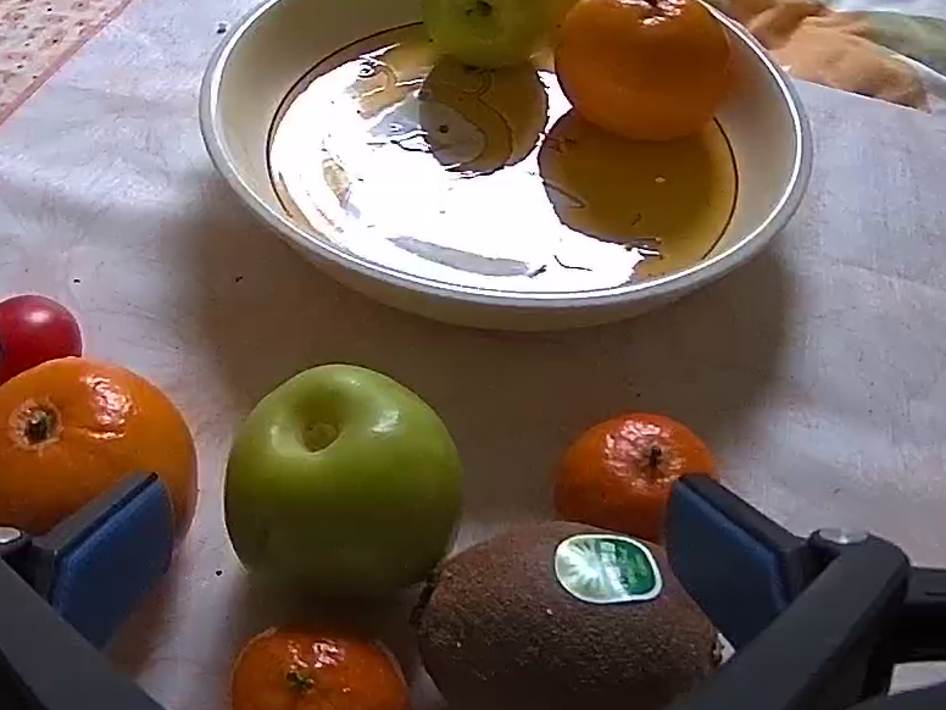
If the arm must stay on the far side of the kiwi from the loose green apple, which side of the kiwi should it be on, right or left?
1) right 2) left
1
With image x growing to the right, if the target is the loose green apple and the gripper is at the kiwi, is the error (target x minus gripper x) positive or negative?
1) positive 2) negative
2
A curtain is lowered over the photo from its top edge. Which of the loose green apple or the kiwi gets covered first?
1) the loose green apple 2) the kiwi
1
